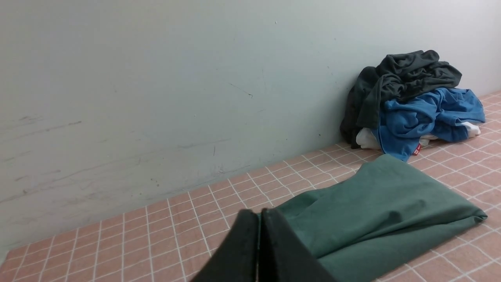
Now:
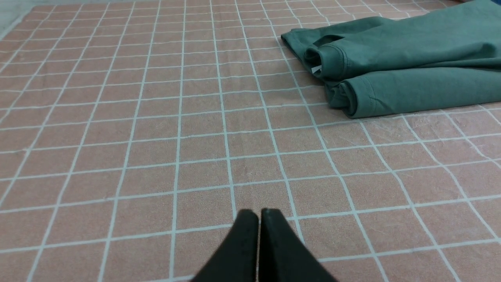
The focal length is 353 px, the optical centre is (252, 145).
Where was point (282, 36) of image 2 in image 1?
hidden
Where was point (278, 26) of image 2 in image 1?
[229, 216]
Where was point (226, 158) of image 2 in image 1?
out of view
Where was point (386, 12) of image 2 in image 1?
[314, 176]
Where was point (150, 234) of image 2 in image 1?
out of view
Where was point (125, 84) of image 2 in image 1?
out of view
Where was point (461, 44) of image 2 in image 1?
[373, 215]
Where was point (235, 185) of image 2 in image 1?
out of view
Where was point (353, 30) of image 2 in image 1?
[290, 209]
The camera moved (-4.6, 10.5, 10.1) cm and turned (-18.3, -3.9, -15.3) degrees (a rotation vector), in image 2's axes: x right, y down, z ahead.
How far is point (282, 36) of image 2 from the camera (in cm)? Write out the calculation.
Match in image 1: hidden, so can't triangulate
Depth ≈ 53.7 cm
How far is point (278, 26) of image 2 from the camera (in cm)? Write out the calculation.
Match in image 1: (229, 216)
Lens distortion: small
Without the rotation = (229, 216) rotated by (18.3, 3.9, 15.3) degrees = (250, 98)
Shift in y = 98 - 26 = 72 px
Pixels from centre = 98 - 145 = -47 px
Depth = (focal length * move down - pixels from centre * move ahead) / shift = (353 * 10.5 - (-47) * 10.1) / 72 = (3706.5 - (-474.7)) / 72 = 4181.2 / 72 = 58.1 cm
